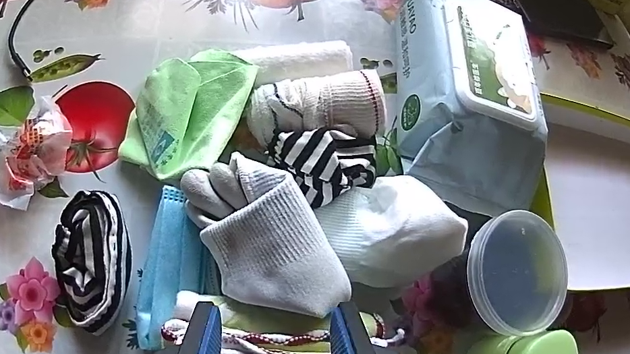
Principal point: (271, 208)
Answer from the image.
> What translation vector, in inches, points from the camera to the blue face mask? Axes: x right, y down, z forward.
[-2.1, 1.0, 8.1]
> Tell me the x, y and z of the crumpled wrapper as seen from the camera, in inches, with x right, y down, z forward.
[-5.9, -1.2, 8.7]
